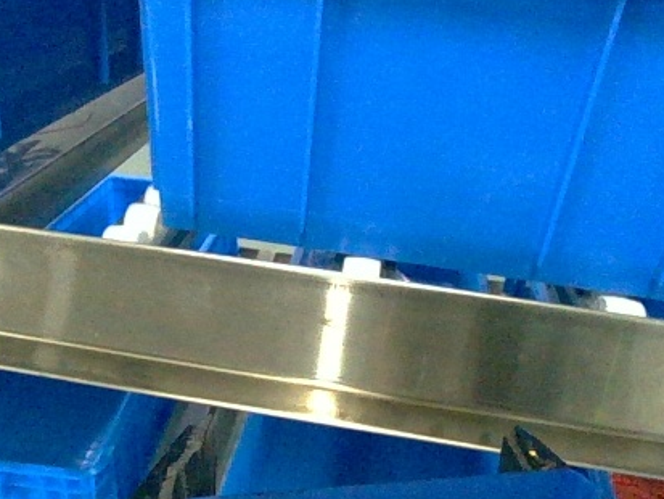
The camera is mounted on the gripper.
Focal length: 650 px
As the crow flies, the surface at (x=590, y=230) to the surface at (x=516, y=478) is 12.2 inches.
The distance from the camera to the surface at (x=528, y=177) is 13.5 inches.
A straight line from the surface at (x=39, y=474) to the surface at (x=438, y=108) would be 23.9 inches long.
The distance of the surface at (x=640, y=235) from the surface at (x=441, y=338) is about 4.9 inches.
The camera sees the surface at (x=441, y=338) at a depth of 12.5 inches.
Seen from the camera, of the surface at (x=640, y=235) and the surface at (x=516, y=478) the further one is the surface at (x=640, y=235).
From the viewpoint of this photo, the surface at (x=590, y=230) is 13.9 inches away.
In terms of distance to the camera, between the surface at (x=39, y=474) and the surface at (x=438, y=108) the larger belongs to the surface at (x=39, y=474).
